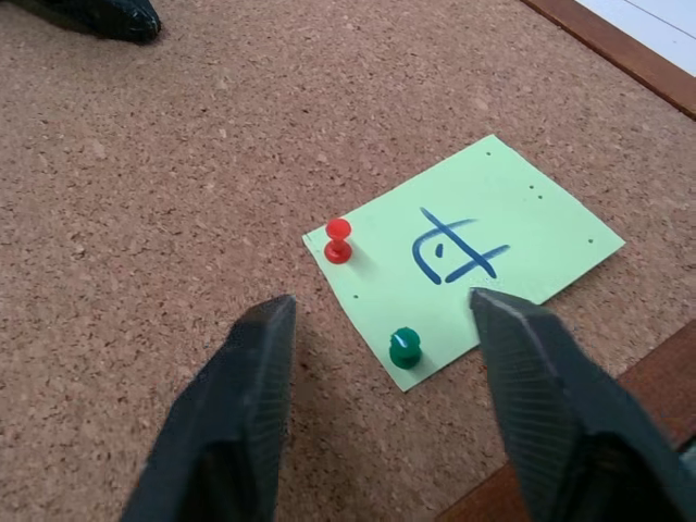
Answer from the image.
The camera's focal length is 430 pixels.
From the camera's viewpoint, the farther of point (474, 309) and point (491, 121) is point (491, 121).
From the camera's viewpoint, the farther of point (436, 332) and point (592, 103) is point (592, 103).
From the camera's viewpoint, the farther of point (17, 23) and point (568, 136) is point (17, 23).
